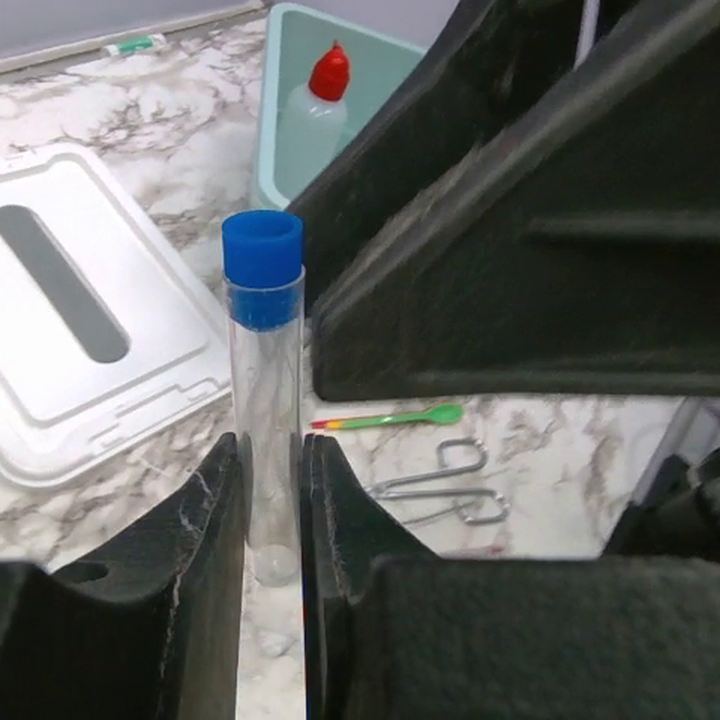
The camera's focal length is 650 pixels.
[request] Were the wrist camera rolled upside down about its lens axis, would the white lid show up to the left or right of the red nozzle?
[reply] right
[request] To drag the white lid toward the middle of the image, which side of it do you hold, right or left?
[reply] right
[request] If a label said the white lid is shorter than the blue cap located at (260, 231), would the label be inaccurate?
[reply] yes
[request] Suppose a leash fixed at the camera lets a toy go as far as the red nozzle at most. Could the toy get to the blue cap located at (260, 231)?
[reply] yes
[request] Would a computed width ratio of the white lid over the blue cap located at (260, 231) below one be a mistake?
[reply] yes
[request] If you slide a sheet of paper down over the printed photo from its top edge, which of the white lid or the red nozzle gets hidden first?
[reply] the red nozzle
